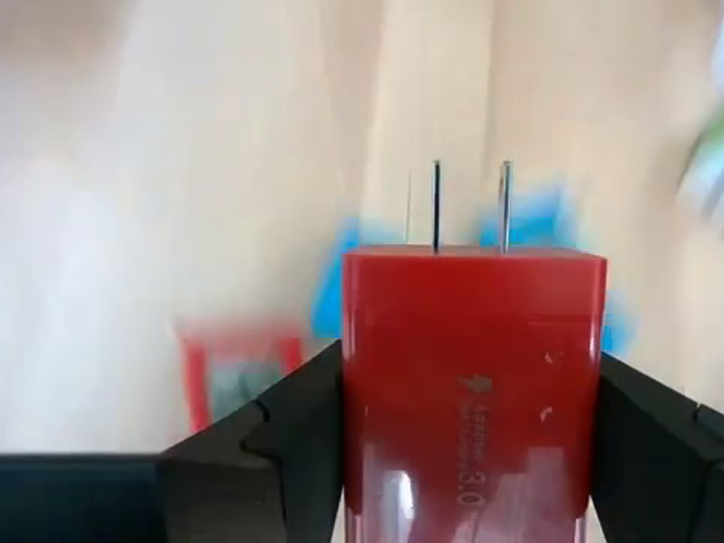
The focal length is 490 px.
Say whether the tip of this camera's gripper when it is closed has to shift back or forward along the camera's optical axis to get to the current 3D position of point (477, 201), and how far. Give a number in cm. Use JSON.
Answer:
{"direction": "forward", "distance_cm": 8.7}

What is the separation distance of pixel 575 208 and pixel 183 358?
0.164 meters

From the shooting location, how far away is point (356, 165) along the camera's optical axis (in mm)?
189

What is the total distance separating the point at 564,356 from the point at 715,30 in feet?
0.871

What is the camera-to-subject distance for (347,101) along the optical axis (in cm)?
19.5

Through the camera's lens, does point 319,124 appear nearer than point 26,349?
No

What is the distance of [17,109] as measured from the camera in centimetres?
17.3

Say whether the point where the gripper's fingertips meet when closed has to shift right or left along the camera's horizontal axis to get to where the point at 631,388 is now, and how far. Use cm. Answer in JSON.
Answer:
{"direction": "right", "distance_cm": 2.3}

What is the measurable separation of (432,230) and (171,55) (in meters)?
0.116

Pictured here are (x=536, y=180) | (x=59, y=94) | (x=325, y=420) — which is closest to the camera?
(x=325, y=420)

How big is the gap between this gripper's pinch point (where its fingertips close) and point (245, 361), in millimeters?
84

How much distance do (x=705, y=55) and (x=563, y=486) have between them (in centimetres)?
25.9

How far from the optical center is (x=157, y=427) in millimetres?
158

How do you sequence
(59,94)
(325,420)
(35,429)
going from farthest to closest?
(59,94), (35,429), (325,420)

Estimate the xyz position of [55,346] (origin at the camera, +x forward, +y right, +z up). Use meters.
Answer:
(0.159, -0.093, -0.023)

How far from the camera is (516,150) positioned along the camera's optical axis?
20.4 centimetres

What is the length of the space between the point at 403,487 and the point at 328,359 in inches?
1.06

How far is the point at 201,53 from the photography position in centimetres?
18.9

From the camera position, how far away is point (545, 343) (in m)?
0.080

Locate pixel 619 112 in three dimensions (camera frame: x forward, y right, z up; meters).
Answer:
(0.218, 0.121, 0.075)

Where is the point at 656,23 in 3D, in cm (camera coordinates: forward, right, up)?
(23.6, 15.1, 12.8)

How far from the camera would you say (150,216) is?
17.2 centimetres

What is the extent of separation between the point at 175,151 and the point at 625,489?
0.169 meters

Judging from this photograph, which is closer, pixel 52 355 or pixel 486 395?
pixel 486 395

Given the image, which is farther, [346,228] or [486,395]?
[346,228]

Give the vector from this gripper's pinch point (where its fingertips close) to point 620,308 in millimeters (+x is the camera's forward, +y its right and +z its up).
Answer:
(87, 87, 5)

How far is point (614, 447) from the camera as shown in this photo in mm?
76
